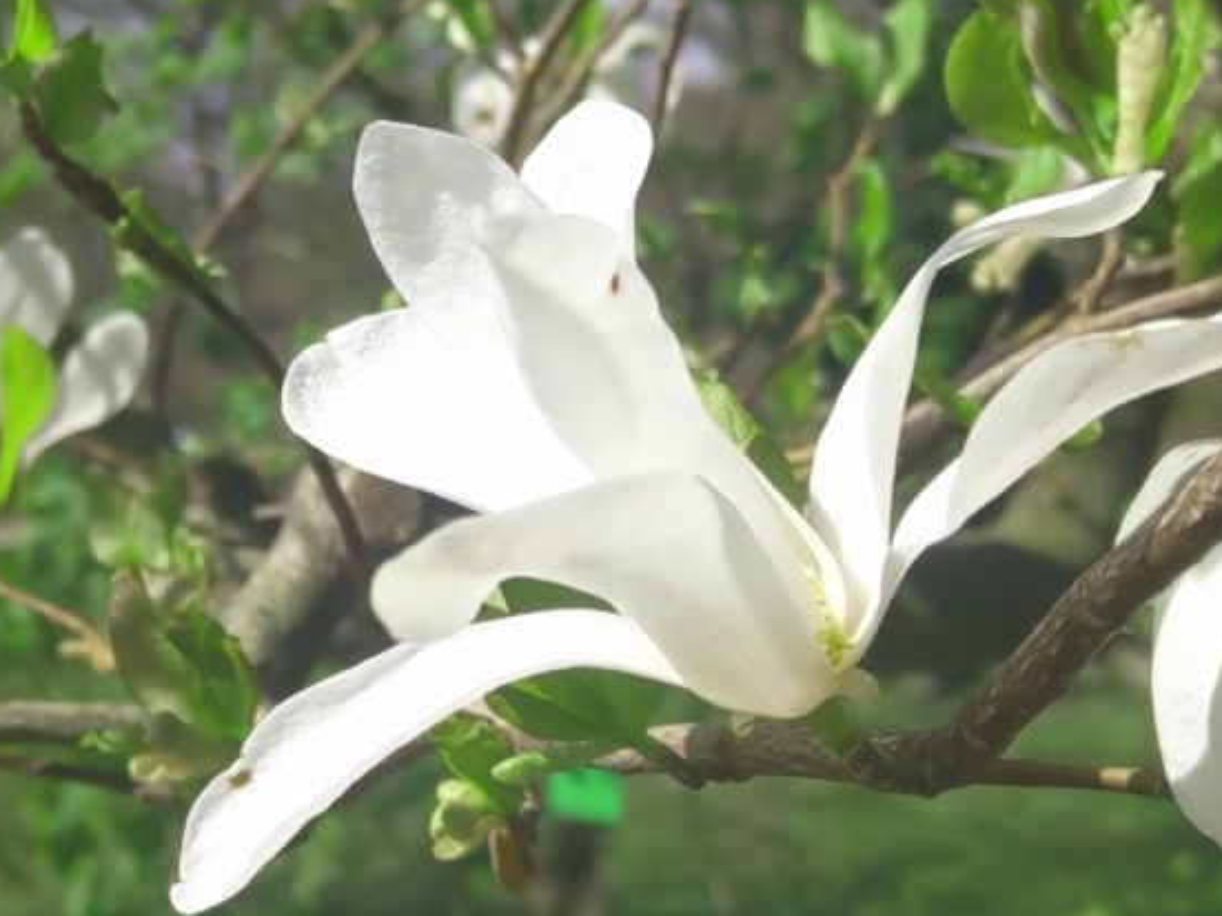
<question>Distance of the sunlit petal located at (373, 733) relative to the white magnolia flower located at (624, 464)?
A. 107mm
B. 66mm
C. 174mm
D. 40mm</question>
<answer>D</answer>
